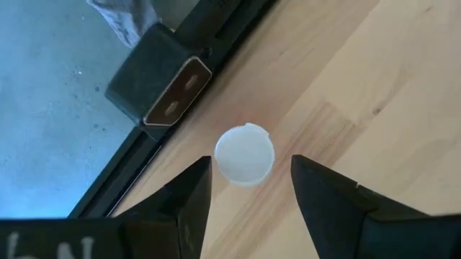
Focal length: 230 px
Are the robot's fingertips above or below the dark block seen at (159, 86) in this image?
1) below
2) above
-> 1) below
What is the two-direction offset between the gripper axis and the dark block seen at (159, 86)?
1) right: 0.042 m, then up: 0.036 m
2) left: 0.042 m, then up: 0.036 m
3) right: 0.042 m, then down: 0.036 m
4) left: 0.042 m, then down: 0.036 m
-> 2) left: 0.042 m, then up: 0.036 m
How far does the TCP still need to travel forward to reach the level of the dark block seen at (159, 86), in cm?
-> 1.0 cm
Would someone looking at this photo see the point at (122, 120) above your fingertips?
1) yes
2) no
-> 1) yes
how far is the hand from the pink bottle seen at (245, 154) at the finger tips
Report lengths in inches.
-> 0.4 in
